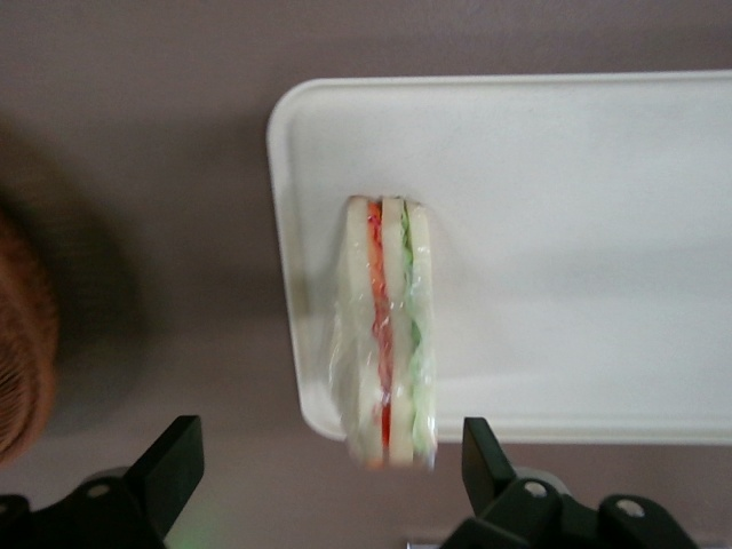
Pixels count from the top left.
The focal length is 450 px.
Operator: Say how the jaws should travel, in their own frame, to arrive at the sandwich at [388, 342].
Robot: right 0.9 inches; up 0.2 inches; forward 3.2 inches
